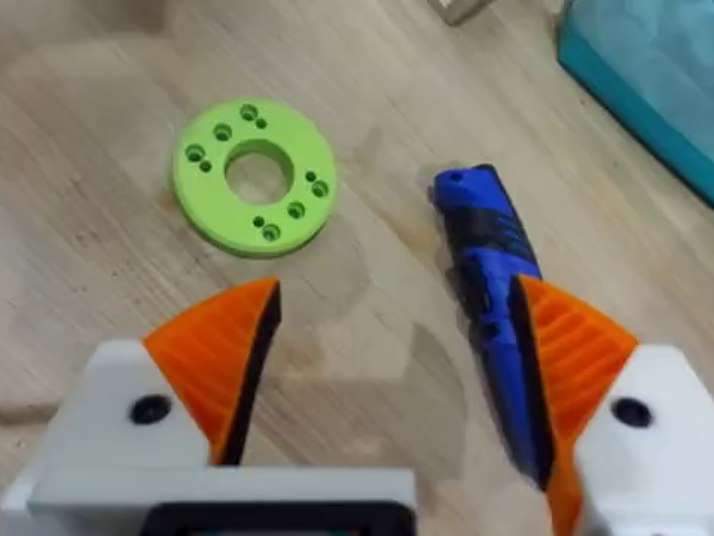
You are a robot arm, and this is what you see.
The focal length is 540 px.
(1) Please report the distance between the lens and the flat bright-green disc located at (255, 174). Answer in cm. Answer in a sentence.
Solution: The camera sees the flat bright-green disc located at (255, 174) at a depth of 31.7 cm.
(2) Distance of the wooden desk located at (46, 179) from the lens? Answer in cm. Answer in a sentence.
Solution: From where the picture was taken, the wooden desk located at (46, 179) is about 28.5 cm away.
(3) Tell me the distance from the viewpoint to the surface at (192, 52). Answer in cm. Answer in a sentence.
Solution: Looking through the camera, the surface at (192, 52) is about 32.0 cm away.
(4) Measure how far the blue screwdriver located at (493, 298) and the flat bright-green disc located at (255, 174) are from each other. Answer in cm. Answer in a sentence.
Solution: Going straight from the blue screwdriver located at (493, 298) to the flat bright-green disc located at (255, 174) covers 15.7 cm.
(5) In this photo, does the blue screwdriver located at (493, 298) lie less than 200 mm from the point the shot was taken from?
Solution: no
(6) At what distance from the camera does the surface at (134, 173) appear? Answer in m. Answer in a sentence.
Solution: The surface at (134, 173) has a depth from the camera of 0.299 m.
